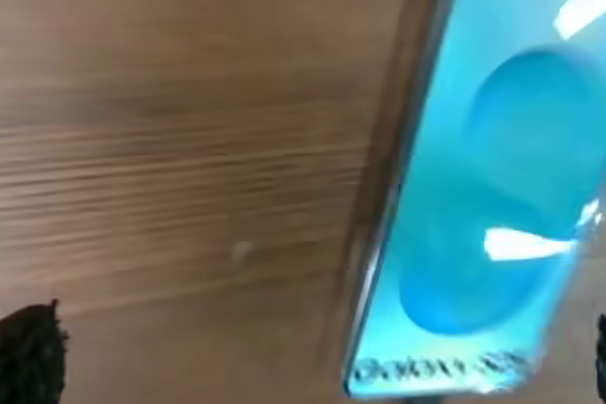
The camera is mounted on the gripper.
**Suppose you drive the end effector forward by 3 cm. Would you still come up short of the blue-screened smartphone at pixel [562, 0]?**
Yes

**To get my fingers lined up with the blue-screened smartphone, which way and how far do I move sideways in cm?**
Right 5.4 cm

**Give the up/down error between the gripper's forward axis and the blue-screened smartphone, measured in the wrist camera view. Report lengths in cm.**
Up 4.0 cm

